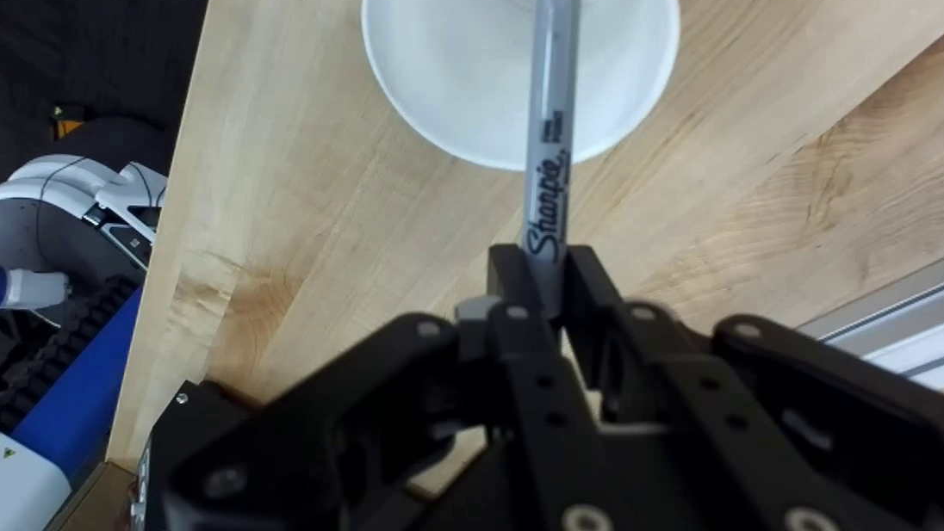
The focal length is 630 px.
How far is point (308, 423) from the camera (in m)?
0.094
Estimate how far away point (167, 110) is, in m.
1.676
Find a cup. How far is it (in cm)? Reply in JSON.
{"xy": [455, 97], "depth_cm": 21.4}
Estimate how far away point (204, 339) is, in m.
0.544
